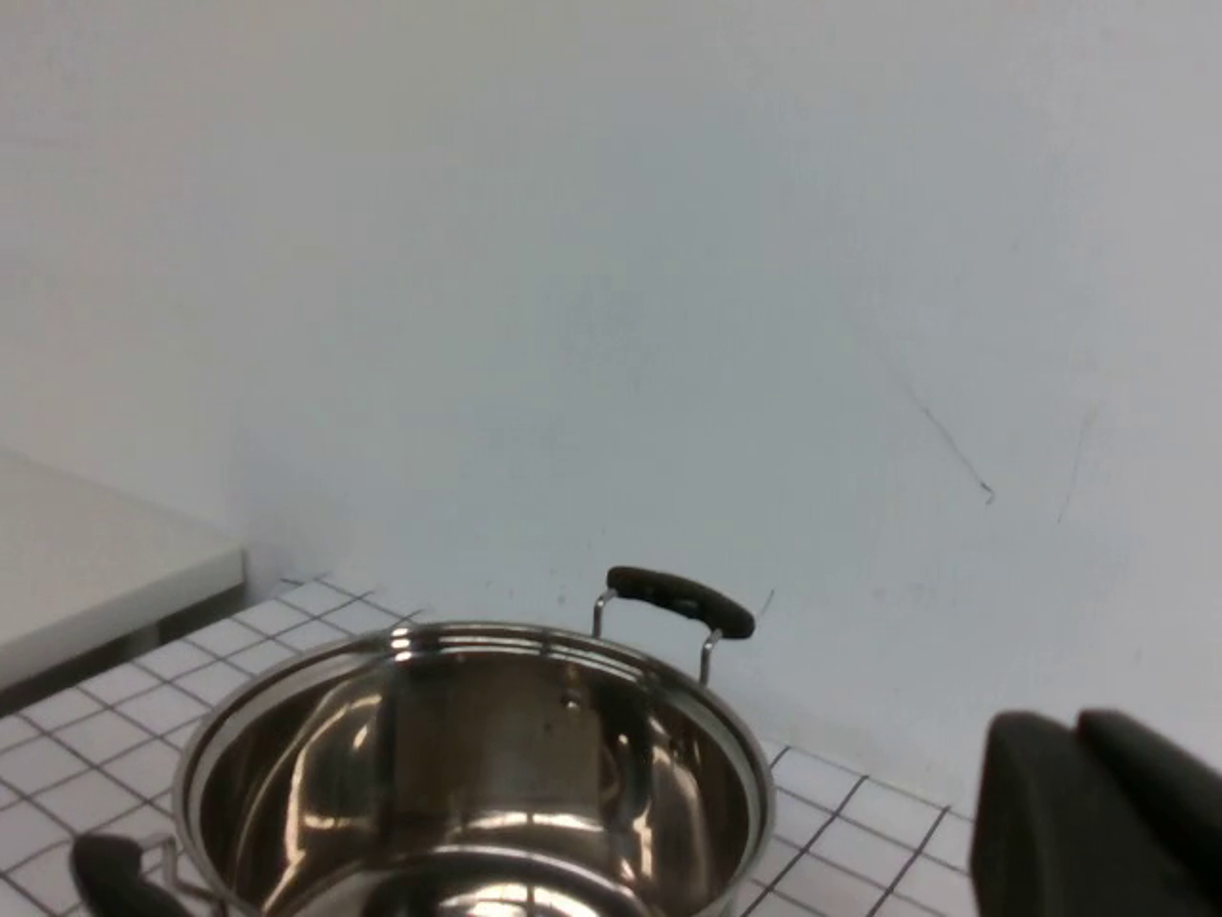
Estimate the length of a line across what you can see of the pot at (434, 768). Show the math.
Physical span ≈ 22.0 cm
Edge pixels: (191, 742), (755, 742)
Span in pixels = 755 - 191 = 564 px
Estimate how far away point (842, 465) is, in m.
0.629
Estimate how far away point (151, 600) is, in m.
0.837
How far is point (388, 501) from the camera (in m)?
0.808
